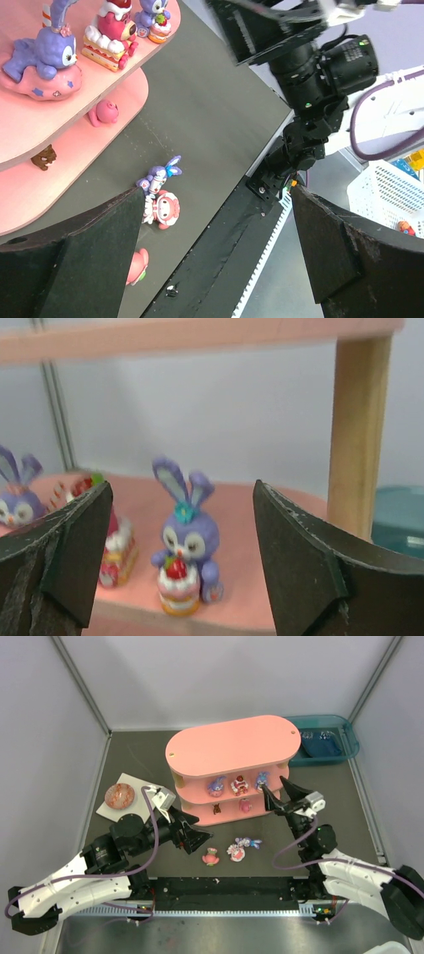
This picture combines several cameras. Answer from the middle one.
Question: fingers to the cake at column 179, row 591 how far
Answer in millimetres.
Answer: 75 mm

